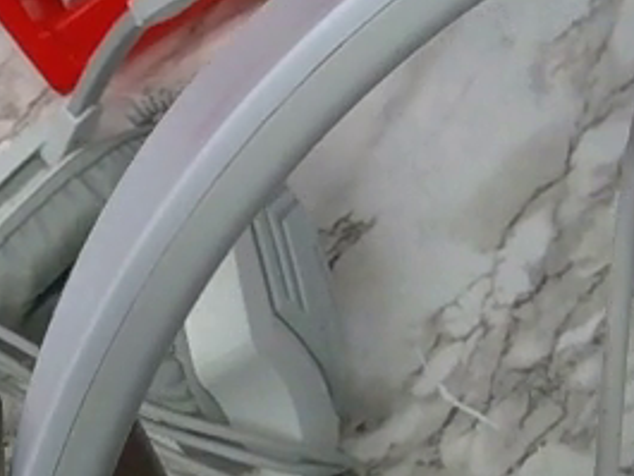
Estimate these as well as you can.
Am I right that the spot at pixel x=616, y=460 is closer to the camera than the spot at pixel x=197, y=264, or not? no
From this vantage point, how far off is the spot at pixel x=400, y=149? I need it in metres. The depth is 0.409 m.
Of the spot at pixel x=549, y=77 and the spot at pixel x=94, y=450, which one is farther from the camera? The spot at pixel x=549, y=77 is more distant.
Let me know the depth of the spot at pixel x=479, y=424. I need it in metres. About 0.378 m from the camera.
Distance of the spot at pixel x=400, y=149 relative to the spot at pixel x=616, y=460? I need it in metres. About 0.134 m.
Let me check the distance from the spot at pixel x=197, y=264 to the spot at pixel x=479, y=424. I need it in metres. About 0.305 m, straight-line.
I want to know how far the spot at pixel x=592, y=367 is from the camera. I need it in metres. Depth: 0.373 m.
